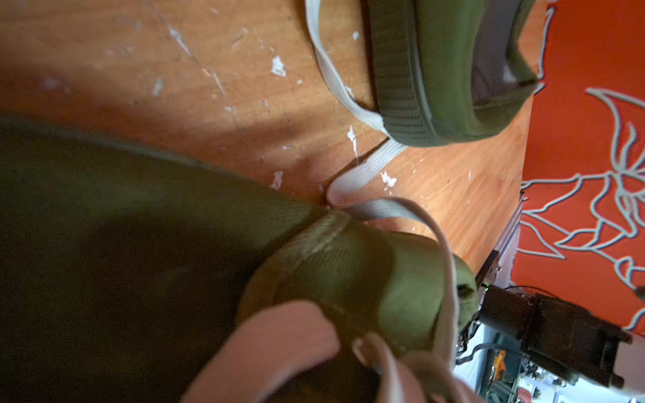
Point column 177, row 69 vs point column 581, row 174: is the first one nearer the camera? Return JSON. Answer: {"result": true}
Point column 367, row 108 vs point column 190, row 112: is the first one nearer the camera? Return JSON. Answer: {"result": false}
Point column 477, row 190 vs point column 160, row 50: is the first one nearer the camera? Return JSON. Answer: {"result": false}
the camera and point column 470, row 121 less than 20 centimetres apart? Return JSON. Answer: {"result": true}
